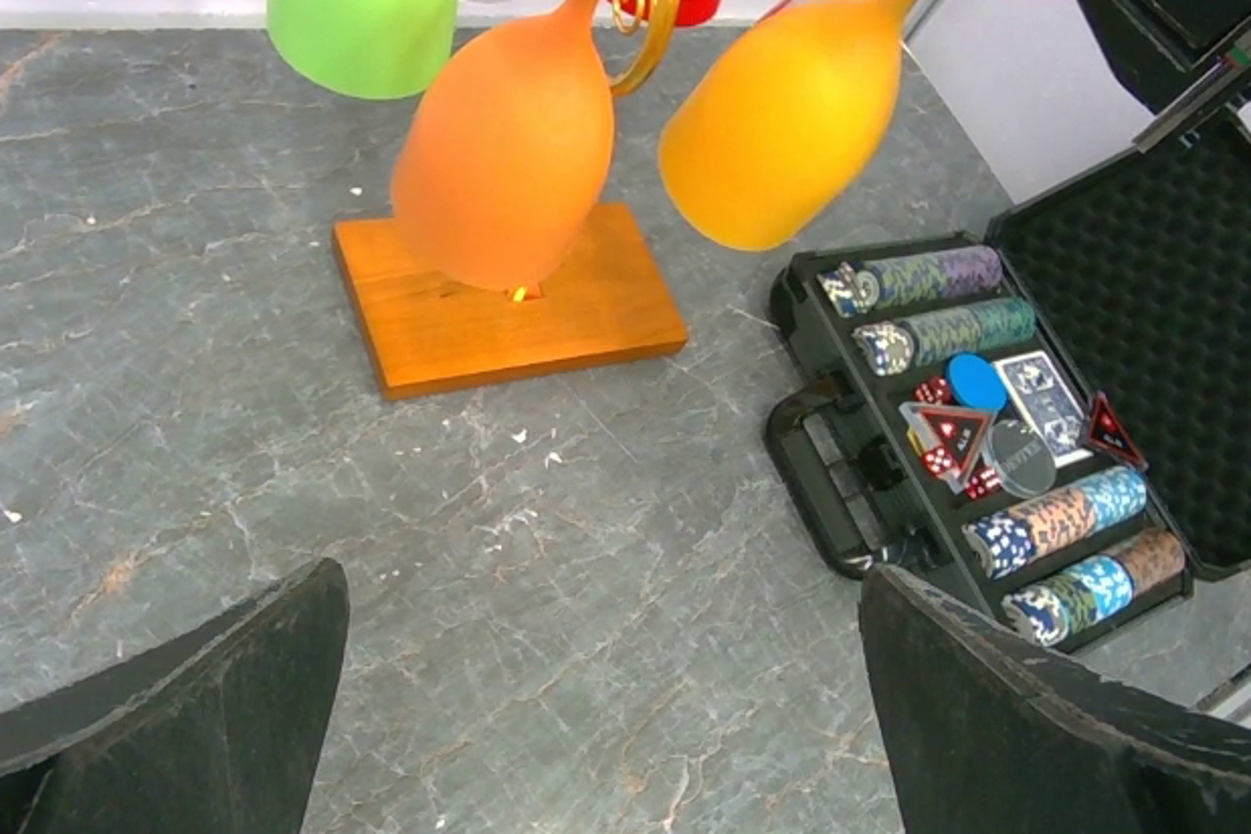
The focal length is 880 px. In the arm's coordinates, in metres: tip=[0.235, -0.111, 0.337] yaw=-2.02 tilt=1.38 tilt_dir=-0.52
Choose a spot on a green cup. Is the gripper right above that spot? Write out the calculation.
Green cup: pixel (362, 39)
Spot straight below the gripper: (385, 814)
Offset right in the image ≈ -0.065 m
Offset up in the image ≈ 0.278 m
Image right, in the arm's axes = (cos(yaw), sin(yaw)) = (cos(-2.02), sin(-2.02)) = (-0.434, -0.901)
Image up, in the arm's axes = (-sin(yaw), cos(yaw)) = (0.901, -0.434)
Move = offset right * image right + offset up * image up = -0.065 * (-0.434, -0.901) + 0.278 * (0.901, -0.434) = (0.279, -0.062) m
Target = tip + move = (0.235, -0.111) + (0.279, -0.062) = (0.514, -0.173) m
Distance to move = sqrt(0.279^2 + (-0.062)^2) = 0.286 m
Lined up (within 0.02 m)? 0.286 >= 0.02, so no
